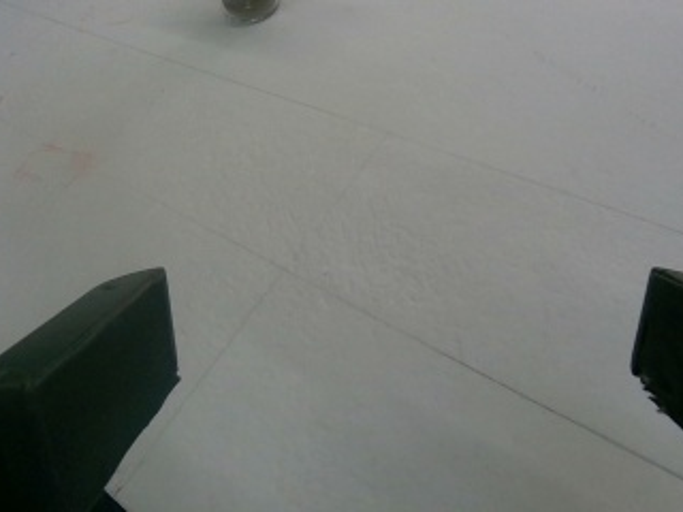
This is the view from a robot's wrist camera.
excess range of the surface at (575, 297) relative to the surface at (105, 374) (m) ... 0.11
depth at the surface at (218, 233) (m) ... 0.23
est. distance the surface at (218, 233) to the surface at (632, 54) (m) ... 0.24
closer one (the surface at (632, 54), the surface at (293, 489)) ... surface at (293, 489)
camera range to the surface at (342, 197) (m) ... 0.23
